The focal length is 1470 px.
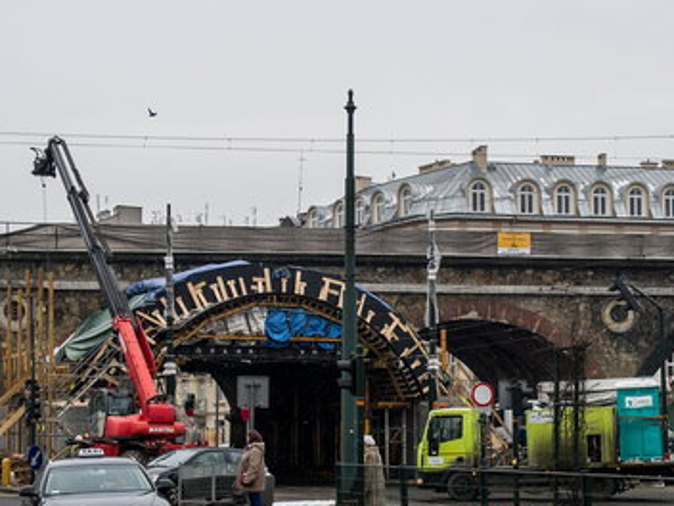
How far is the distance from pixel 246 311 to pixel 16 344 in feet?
35.7

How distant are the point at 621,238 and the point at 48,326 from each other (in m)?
20.5

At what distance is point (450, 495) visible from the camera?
30822mm

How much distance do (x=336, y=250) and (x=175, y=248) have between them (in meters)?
5.64

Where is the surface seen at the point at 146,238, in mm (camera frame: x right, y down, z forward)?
(-6263, -456, 48645)

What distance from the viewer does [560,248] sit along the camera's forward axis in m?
52.5

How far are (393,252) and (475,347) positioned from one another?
9.80 meters

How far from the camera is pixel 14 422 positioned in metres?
47.7

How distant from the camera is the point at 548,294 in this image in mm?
52305

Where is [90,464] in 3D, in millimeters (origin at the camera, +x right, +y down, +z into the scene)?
(-3155, 2713, 18763)

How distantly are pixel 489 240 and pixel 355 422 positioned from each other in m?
27.8

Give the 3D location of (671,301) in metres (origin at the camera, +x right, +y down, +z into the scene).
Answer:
(12.19, 1.77, 53.22)

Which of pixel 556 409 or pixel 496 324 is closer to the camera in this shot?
pixel 556 409

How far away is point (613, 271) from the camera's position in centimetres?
5280

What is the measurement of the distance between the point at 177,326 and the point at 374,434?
8380 millimetres

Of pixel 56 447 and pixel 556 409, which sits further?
pixel 56 447

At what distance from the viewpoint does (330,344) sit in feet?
139

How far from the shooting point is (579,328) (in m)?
52.5

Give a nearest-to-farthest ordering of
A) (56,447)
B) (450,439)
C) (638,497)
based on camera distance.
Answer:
(638,497) < (450,439) < (56,447)

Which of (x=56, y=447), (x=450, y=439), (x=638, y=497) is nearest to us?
(x=638, y=497)

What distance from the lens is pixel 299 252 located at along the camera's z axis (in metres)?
50.5

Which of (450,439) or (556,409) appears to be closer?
(556,409)

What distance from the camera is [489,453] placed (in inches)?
1433
